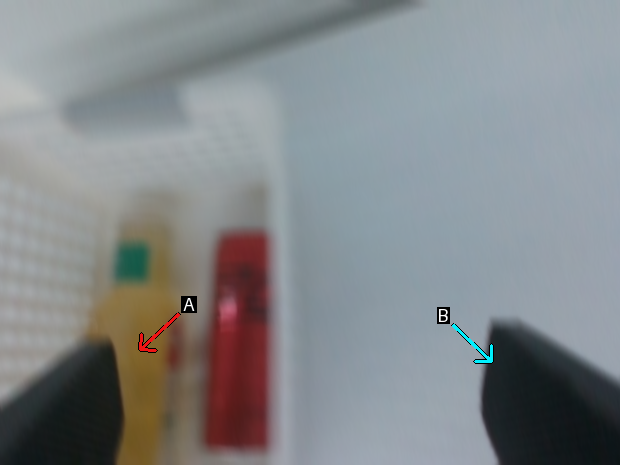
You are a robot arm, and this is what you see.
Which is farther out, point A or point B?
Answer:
point A
